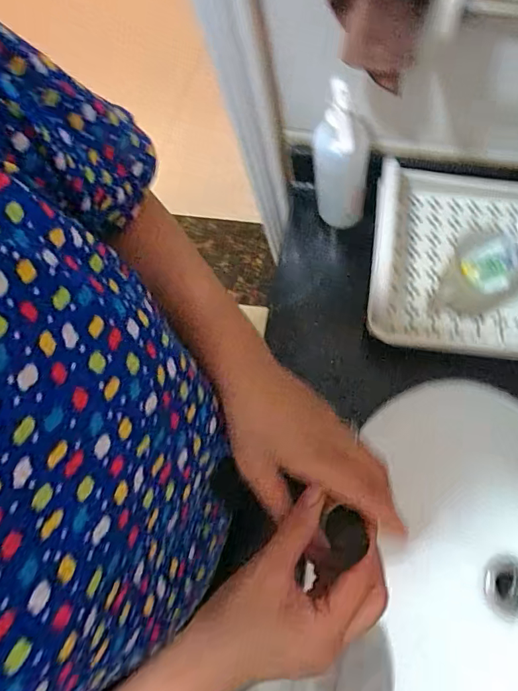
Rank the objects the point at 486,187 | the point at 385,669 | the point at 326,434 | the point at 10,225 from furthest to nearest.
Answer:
the point at 385,669 → the point at 486,187 → the point at 326,434 → the point at 10,225

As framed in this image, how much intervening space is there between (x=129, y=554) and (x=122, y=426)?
0.07 meters

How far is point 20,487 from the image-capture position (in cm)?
24.7

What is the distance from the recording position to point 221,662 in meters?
0.34

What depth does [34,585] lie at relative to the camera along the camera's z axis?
261 millimetres

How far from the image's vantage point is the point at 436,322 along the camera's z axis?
0.51 metres

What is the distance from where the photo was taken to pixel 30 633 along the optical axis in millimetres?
261

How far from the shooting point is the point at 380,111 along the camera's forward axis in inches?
18.59

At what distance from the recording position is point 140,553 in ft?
1.05

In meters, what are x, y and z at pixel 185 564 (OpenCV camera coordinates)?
(-0.040, 0.135, 0.383)

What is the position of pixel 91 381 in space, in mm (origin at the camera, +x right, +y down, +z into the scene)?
(-79, 8, 265)

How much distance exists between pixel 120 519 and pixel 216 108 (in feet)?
4.80

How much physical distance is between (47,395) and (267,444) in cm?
15.4

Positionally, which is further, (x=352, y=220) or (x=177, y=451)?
(x=352, y=220)

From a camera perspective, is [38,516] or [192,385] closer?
[38,516]

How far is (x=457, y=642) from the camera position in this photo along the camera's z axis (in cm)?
62.5

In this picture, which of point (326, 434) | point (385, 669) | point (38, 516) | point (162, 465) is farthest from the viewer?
point (385, 669)

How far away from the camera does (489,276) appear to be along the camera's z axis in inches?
17.50

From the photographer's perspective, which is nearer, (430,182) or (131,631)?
(131,631)

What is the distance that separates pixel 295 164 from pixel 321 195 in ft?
0.29

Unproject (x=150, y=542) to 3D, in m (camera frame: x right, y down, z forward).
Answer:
(-0.055, 0.102, 0.328)

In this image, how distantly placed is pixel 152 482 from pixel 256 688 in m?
0.29

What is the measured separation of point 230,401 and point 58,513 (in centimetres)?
11.9
